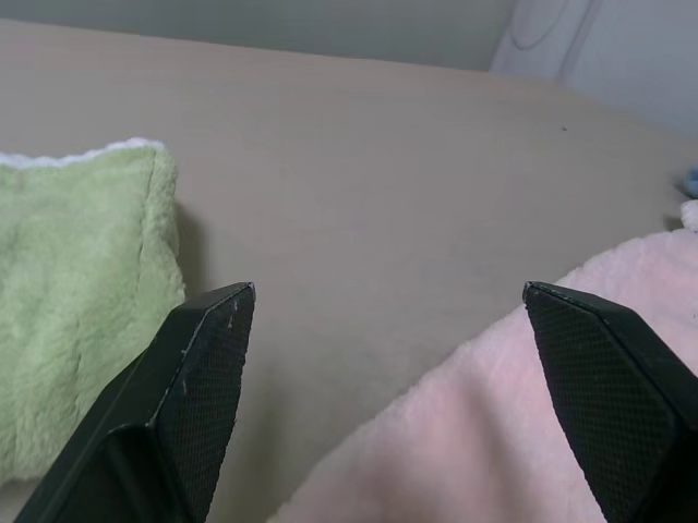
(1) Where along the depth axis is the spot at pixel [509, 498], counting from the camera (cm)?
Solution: 14.3 cm
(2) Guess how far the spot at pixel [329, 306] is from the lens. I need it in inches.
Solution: 8.3 in
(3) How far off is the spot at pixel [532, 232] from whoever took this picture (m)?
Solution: 0.318 m
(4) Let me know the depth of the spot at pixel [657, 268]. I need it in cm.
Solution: 29.7 cm
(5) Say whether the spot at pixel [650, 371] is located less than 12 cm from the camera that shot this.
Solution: Yes
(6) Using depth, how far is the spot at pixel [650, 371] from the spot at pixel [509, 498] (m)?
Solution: 0.101 m
